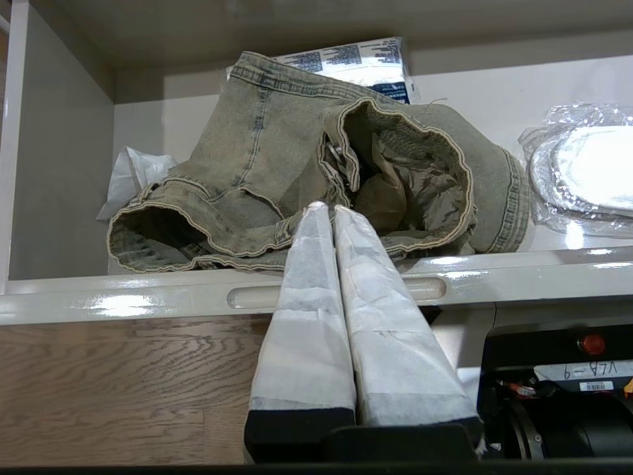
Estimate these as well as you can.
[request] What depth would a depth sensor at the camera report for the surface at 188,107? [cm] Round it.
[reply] approximately 50 cm
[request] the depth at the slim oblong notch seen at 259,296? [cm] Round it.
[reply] approximately 29 cm
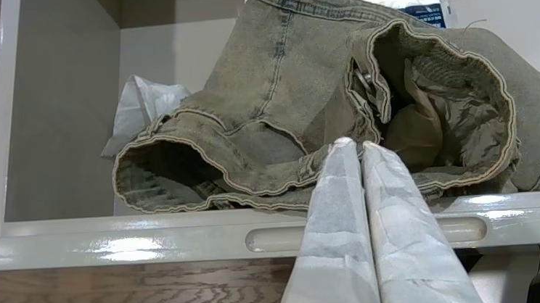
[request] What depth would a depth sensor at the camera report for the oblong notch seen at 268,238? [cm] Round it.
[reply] approximately 29 cm
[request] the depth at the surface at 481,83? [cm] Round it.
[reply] approximately 25 cm
